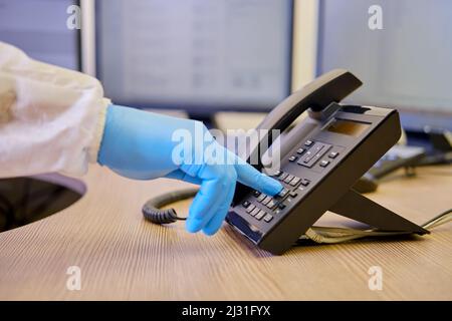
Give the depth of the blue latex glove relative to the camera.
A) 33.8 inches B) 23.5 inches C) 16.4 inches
A
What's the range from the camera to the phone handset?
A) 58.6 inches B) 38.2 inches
B
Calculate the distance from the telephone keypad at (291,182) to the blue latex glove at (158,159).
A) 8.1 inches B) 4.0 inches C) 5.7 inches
C
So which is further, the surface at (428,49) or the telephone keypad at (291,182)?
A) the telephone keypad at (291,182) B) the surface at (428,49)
B
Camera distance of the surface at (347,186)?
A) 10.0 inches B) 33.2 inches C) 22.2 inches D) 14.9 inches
B
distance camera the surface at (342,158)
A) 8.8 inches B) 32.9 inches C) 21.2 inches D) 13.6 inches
B
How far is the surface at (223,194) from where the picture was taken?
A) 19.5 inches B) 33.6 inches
B
